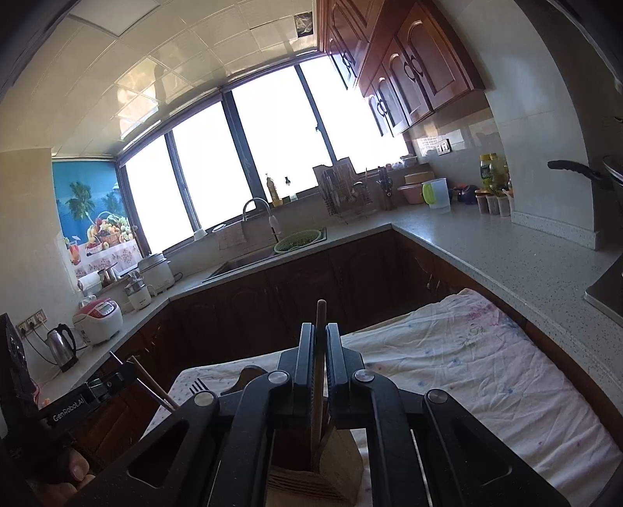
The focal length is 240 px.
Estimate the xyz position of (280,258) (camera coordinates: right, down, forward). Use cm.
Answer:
(-18.7, -5.0, 125.3)

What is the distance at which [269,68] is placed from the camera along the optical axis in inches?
58.74

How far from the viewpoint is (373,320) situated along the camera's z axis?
4.403ft

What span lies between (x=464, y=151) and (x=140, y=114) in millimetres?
2475

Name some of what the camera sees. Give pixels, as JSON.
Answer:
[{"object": "smooth wooden chopstick", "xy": [319, 374]}]

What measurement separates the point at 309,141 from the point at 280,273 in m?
1.15

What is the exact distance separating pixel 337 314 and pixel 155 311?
1.10m

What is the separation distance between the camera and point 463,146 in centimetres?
101.2

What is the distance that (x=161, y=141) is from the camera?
1.71 metres

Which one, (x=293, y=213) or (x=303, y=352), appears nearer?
(x=303, y=352)

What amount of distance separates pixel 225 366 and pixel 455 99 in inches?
43.62

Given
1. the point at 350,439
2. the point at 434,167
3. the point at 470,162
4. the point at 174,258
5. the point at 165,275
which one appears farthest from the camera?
the point at 174,258

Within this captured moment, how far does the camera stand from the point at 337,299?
4.300 feet

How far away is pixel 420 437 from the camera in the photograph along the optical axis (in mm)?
56

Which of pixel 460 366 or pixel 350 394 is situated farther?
pixel 460 366

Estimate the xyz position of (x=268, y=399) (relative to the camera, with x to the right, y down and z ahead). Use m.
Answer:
(-0.015, 0.041, 0.066)

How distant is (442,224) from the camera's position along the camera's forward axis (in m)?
0.85

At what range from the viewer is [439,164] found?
140.3cm
